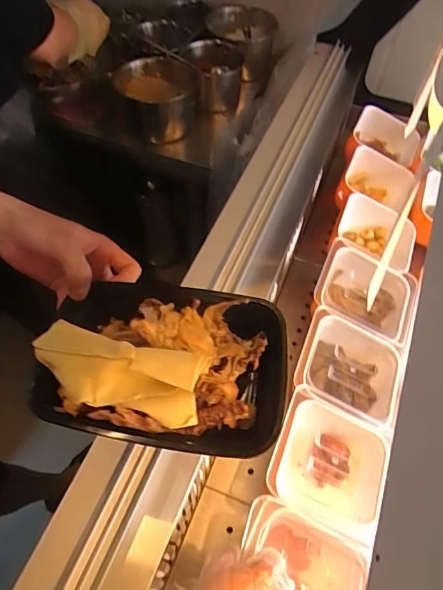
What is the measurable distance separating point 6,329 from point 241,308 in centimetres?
115.5

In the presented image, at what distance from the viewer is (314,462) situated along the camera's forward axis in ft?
2.047

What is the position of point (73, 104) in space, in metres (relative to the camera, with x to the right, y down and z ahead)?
(-0.361, -0.464, 1.083)

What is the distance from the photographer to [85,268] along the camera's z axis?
1.326 ft

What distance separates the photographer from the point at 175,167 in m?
1.068

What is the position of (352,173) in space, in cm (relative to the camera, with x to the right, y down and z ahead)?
(32.0, -29.7, 108.5)

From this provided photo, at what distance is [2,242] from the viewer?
16.39 inches

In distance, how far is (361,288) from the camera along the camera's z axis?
0.826 meters

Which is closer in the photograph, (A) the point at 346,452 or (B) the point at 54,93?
(A) the point at 346,452

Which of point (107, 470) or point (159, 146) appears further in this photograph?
point (159, 146)

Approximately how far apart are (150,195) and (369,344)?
0.856 meters

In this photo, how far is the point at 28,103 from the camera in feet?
2.718

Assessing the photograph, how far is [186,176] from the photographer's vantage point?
3.507 ft

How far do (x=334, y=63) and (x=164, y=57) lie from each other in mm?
468

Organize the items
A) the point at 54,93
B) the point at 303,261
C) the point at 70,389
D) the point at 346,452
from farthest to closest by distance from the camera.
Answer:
the point at 54,93 > the point at 303,261 > the point at 346,452 > the point at 70,389

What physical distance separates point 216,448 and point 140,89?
910mm

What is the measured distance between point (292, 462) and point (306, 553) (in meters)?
0.138

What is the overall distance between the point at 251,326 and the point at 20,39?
60.9 centimetres

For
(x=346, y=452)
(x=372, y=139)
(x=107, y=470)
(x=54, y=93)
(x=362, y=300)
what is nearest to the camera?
(x=107, y=470)

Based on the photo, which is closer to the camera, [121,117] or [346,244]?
[346,244]

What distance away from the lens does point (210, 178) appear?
39.98 inches

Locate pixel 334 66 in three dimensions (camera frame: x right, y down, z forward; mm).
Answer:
(307, -620, 1205)

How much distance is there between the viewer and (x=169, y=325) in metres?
0.386
